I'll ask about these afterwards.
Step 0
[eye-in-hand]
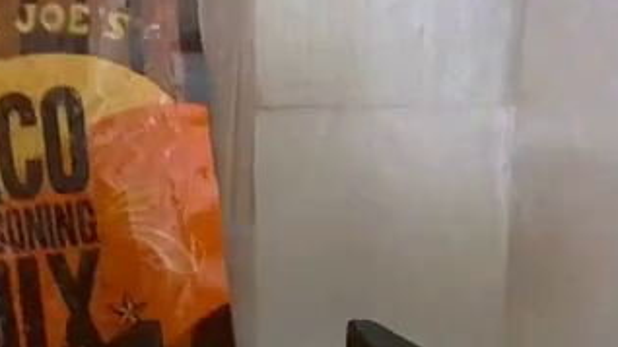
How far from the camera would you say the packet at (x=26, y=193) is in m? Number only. 0.105
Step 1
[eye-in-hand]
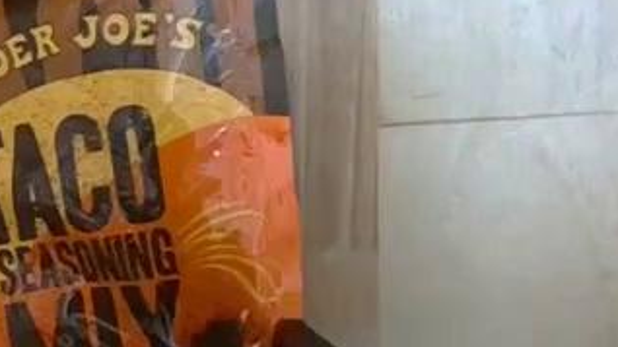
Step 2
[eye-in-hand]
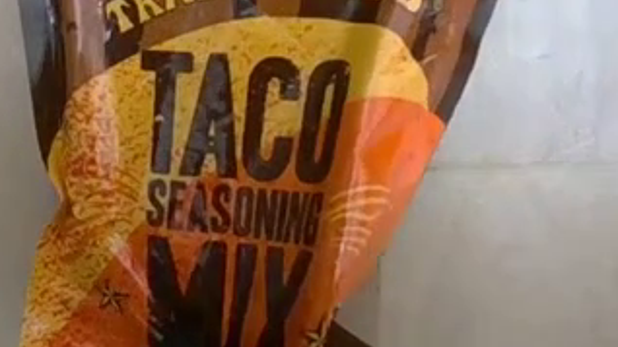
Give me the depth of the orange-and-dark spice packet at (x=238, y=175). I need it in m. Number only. 0.089
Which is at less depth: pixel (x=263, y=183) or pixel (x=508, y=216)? pixel (x=263, y=183)
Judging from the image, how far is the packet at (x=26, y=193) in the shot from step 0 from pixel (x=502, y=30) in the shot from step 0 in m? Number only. 0.089
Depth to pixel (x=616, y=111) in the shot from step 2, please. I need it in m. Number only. 0.110
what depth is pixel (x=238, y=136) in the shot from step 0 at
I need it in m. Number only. 0.118
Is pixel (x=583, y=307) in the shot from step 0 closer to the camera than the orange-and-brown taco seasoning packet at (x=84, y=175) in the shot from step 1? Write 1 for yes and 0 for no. 0
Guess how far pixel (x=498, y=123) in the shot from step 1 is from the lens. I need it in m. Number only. 0.092
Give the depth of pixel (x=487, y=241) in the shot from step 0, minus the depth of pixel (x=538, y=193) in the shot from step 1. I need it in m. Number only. 0.030
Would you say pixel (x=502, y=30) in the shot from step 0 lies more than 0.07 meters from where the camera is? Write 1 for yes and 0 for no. 1
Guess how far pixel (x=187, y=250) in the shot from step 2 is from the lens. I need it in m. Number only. 0.089
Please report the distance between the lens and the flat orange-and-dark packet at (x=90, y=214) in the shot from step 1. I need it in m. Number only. 0.086
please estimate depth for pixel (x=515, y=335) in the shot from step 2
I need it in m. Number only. 0.114
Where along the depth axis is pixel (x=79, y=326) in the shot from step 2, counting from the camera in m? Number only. 0.090
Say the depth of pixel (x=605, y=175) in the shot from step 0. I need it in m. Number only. 0.124
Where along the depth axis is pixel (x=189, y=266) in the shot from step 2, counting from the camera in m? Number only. 0.089
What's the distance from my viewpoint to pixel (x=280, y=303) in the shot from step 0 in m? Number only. 0.122
